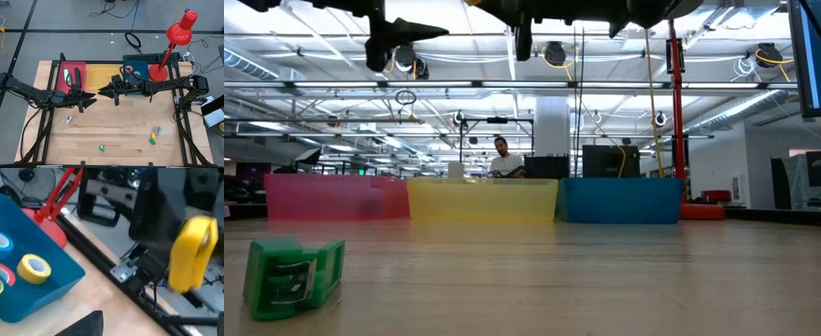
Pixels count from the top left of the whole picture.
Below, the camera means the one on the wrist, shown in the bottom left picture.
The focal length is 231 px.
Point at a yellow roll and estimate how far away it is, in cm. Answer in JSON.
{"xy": [34, 269], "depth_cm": 45.2}
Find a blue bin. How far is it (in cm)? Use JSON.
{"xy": [62, 279], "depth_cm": 50.7}
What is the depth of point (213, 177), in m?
0.18
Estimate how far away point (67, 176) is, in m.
0.54
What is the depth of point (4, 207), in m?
0.50
